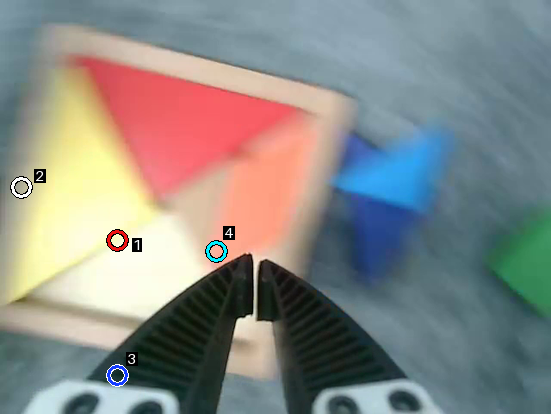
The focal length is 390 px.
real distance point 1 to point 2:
43 millimeters
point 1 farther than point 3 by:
82 millimeters
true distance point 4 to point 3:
82 millimeters
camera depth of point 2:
156 millimeters
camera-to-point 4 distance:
158 millimeters
